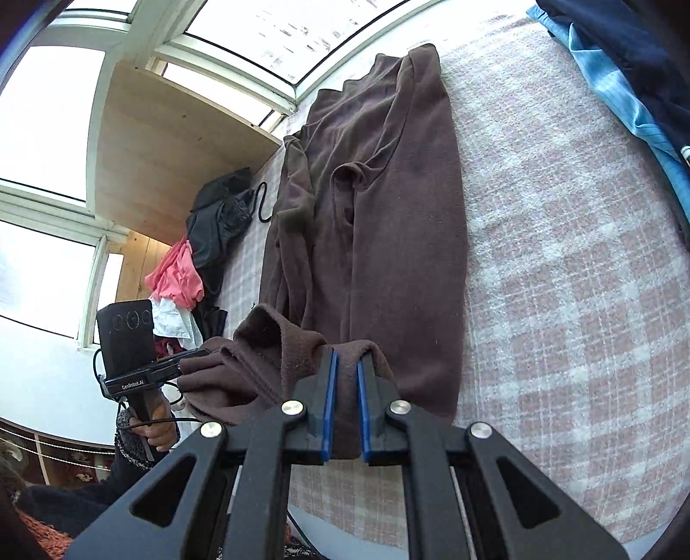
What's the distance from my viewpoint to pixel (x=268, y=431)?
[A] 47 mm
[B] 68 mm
B
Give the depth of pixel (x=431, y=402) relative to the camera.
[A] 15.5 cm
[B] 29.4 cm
A
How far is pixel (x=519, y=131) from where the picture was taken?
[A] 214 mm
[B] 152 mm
B
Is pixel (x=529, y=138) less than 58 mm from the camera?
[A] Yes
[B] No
B
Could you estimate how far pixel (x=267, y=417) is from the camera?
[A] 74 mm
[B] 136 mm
A
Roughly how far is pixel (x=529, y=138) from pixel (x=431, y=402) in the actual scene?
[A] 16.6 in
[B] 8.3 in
B
